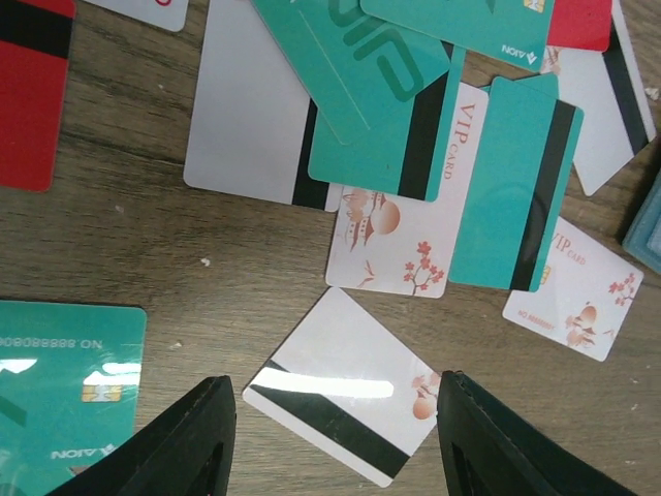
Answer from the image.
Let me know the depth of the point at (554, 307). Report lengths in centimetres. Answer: From the viewpoint of this photo, the point at (554, 307) is 20 cm away.
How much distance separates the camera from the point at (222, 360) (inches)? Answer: Measured from the camera, the point at (222, 360) is 6 in away.
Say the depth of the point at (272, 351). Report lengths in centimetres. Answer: The distance from the camera to the point at (272, 351) is 15 cm.
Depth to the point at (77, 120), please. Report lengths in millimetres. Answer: The estimated depth of the point at (77, 120) from the camera is 114 mm.
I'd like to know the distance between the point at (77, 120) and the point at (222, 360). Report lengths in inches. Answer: The distance of the point at (77, 120) from the point at (222, 360) is about 3 in.
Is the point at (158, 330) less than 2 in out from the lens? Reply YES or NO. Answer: NO
